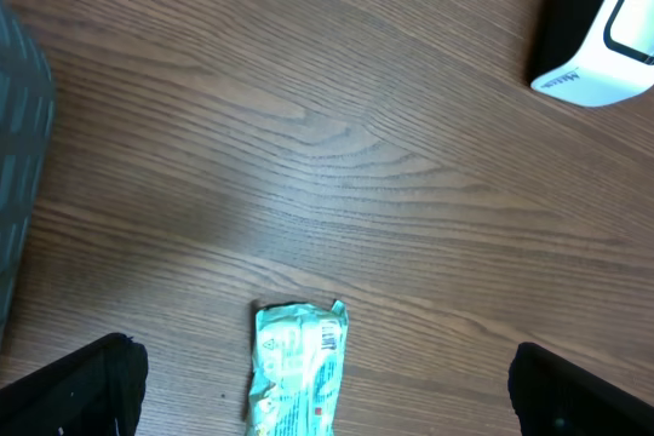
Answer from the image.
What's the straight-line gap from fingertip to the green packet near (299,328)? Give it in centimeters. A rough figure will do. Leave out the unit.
22
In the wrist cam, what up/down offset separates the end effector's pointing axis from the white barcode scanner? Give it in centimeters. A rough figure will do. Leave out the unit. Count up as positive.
6
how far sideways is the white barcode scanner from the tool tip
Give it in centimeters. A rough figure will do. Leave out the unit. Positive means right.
22
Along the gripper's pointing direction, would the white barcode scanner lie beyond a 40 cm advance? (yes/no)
No.
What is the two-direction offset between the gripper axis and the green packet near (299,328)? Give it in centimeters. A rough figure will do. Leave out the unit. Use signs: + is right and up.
-2, -14
